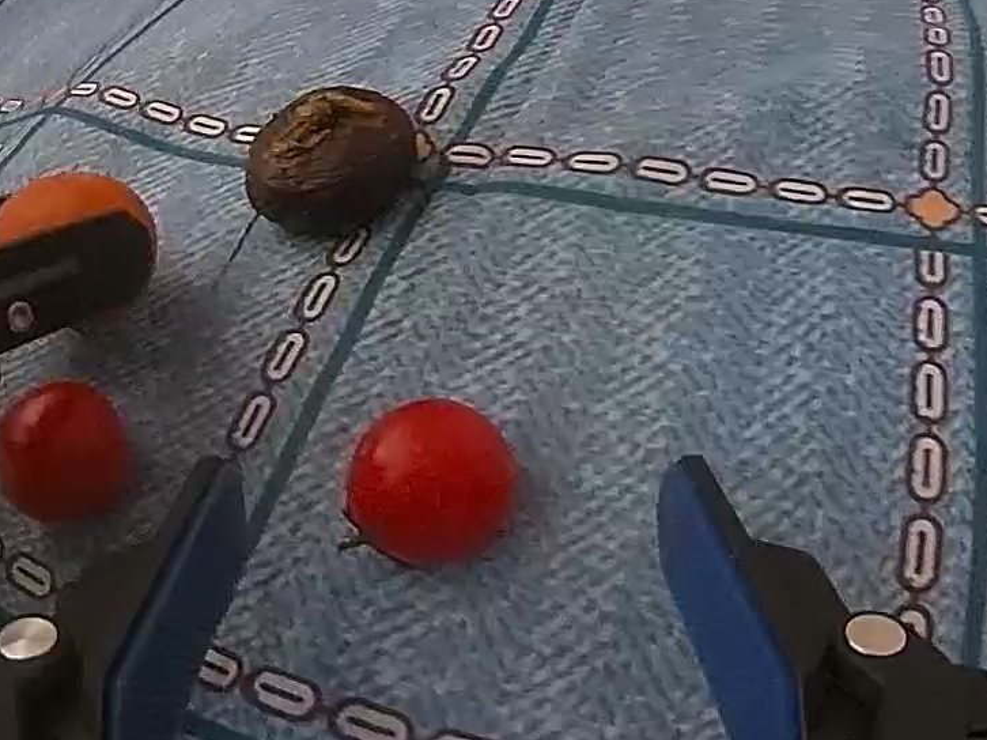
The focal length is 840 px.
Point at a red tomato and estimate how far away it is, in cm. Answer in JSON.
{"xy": [430, 482], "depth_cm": 12.6}
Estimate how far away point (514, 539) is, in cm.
13.6
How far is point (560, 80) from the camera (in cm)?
21.3
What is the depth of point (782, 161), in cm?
18.0
